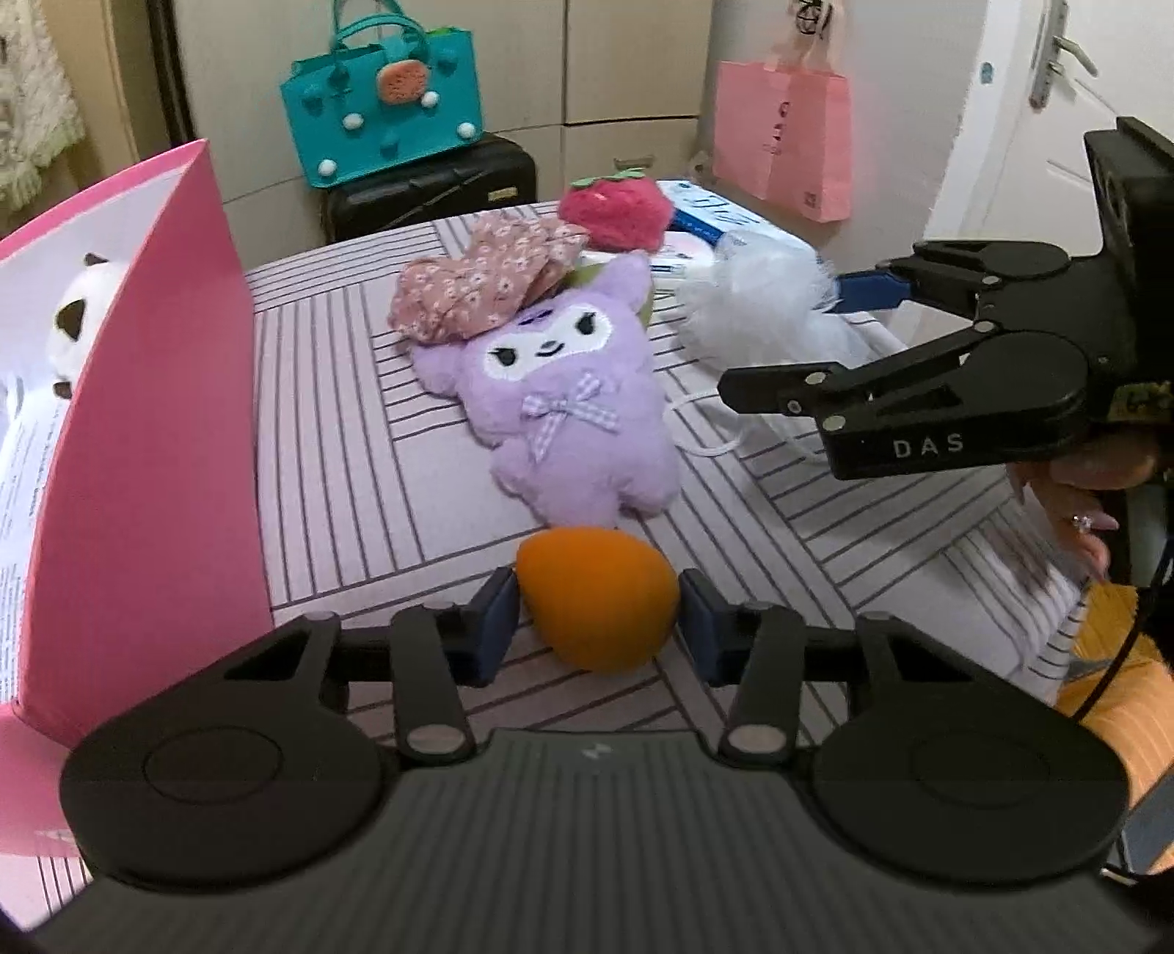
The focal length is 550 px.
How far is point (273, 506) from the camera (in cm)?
18.2
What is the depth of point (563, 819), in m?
0.04
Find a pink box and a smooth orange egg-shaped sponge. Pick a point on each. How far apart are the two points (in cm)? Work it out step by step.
Pink box: pixel (144, 584), depth ≈ 7.8 cm
Smooth orange egg-shaped sponge: pixel (601, 594), depth ≈ 13.2 cm
Offset in the image plane ≈ 9.0 cm
Depth offset = 13.2 − 7.8 = 5.4 cm
Total distance = √(offset in the image plane² + depth offset²) = √(9.0² + 5.4²) = 10.5 cm
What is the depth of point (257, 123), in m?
0.65
